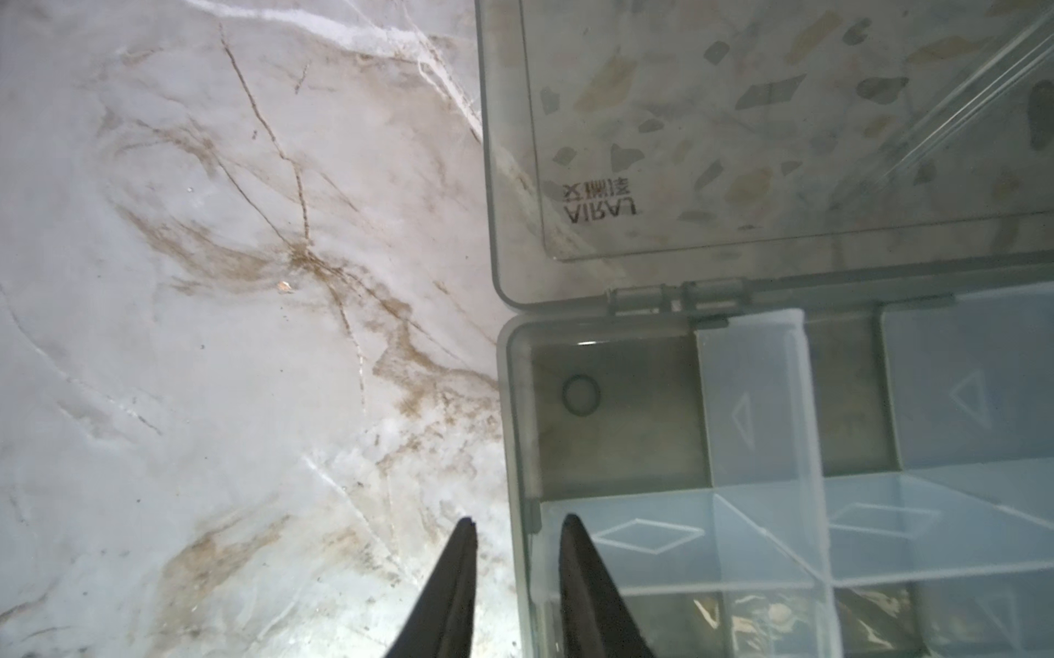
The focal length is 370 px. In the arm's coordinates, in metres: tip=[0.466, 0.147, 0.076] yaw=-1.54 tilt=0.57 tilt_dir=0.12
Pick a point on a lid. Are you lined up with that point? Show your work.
Lid: pixel (752, 145)
Going straight down, the gripper lands at: (524, 473)
Gap right in the picture ≈ 0.097 m
Gap up in the picture ≈ 0.126 m
Picture right, in the arm's axes = (cos(yaw), sin(yaw)) = (cos(-1.54), sin(-1.54)) = (0.031, -1.000)
Picture up, in the arm's axes = (-sin(yaw), cos(yaw)) = (1.000, 0.031)
Move = gap right · picture right + gap up · picture up = 0.097 · (0.031, -1.000) + 0.126 · (1.000, 0.031) = (0.129, -0.093) m
Target = tip + move = (0.466, 0.147) + (0.129, -0.093) = (0.595, 0.054) m
Distance to move = √(0.129² + (-0.093)²) = 0.159 m
Lined up (within 0.02 m)? 0.159 ≥ 0.02, so no
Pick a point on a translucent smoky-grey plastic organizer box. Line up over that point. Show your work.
Translucent smoky-grey plastic organizer box: pixel (770, 179)
Going straight down, the gripper lands at: (524, 473)
Gap right in the picture ≈ 0.104 m
Gap up in the picture ≈ 0.112 m
Picture right, in the arm's axes = (cos(yaw), sin(yaw)) = (cos(-1.54), sin(-1.54)) = (0.031, -1.000)
Picture up, in the arm's axes = (-sin(yaw), cos(yaw)) = (1.000, 0.031)
Move = gap right · picture right + gap up · picture up = 0.104 · (0.031, -1.000) + 0.112 · (1.000, 0.031) = (0.115, -0.101) m
Target = tip + move = (0.466, 0.147) + (0.115, -0.101) = (0.581, 0.046) m
Distance to move = √(0.115² + (-0.101)²) = 0.153 m
Lined up to begin with (within 0.02 m)? 0.153 ≥ 0.02, so no
